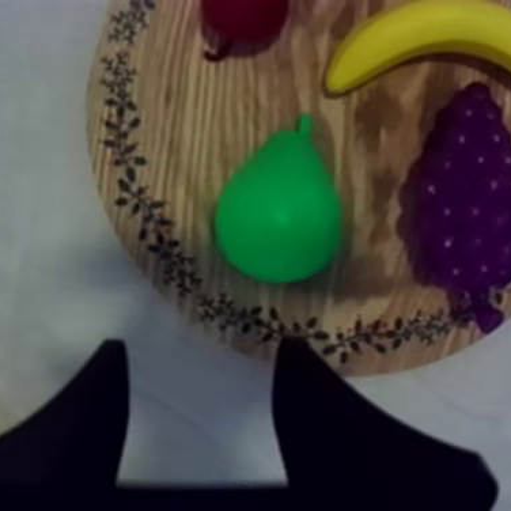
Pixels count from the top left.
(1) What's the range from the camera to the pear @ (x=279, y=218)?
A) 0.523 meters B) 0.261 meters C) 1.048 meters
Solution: B
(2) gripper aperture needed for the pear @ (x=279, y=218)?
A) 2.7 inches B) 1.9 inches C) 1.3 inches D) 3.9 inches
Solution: A
